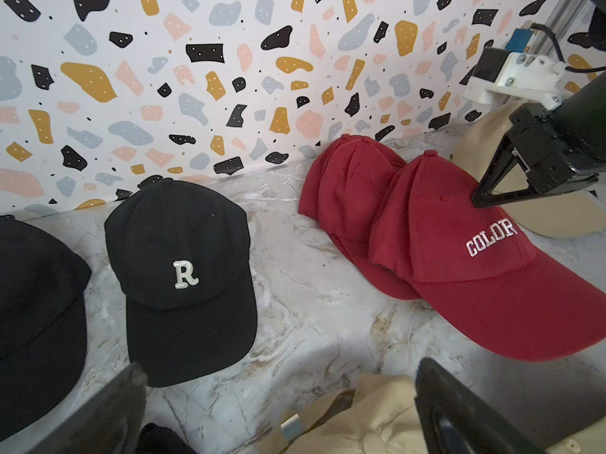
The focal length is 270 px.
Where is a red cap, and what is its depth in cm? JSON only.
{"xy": [511, 297], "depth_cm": 26.6}
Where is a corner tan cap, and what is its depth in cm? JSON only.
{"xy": [560, 216], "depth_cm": 44.6}
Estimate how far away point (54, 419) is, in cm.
28.8
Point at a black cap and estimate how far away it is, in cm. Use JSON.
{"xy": [176, 232], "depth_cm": 32.4}
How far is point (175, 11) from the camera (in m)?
0.341
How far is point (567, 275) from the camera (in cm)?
26.5
